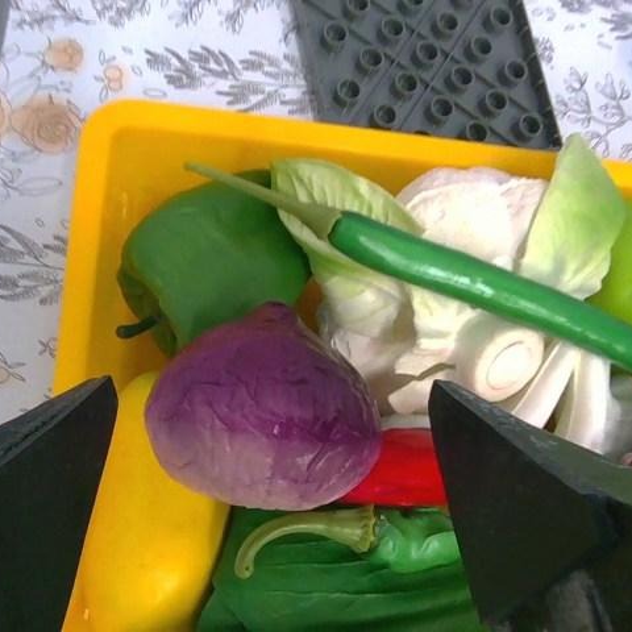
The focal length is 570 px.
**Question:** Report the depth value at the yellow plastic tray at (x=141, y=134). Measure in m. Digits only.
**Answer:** 0.222

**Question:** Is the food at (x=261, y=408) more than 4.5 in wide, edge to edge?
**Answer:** no

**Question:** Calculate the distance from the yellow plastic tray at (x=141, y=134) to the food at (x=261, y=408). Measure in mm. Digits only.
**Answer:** 129

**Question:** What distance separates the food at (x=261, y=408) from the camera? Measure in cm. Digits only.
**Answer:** 15.2

